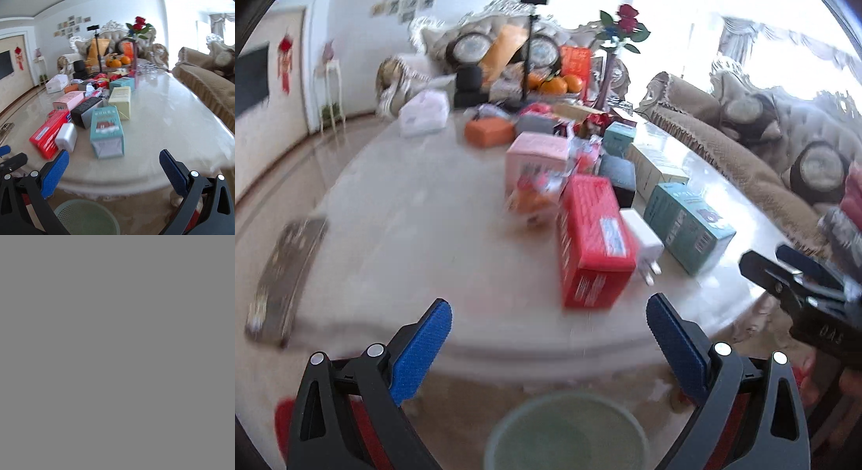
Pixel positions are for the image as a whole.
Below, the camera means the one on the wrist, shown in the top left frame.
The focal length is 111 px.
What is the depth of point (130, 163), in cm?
15.7
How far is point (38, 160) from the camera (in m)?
0.169
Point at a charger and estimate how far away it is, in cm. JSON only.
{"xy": [67, 135], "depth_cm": 17.0}
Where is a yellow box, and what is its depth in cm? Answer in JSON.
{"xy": [120, 101], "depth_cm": 22.4}
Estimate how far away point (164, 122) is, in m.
0.226
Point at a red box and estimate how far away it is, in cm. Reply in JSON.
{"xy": [50, 133], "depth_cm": 16.6}
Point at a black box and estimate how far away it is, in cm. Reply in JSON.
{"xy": [86, 108], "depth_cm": 22.6}
